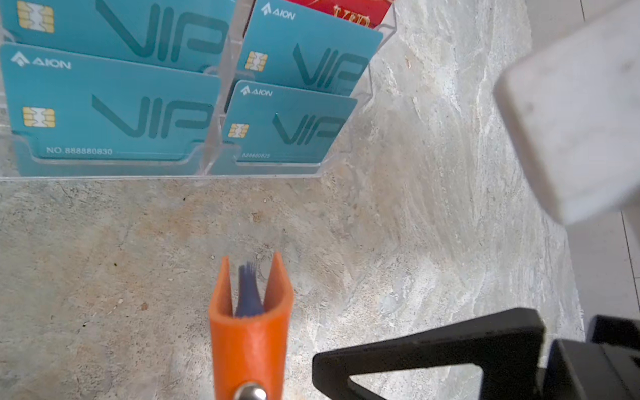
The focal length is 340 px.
Question: What's the distance from my viewpoint to pixel (354, 353)?
Answer: Roughly 5.2 inches

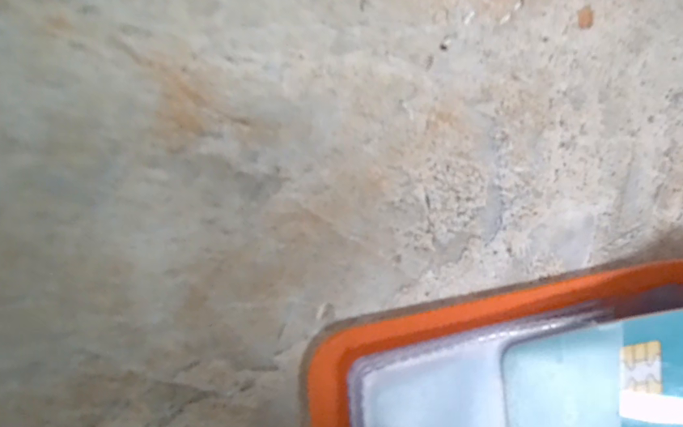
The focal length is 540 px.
Question: What's the distance from my viewpoint to pixel (500, 131)?
Answer: Roughly 3.7 inches

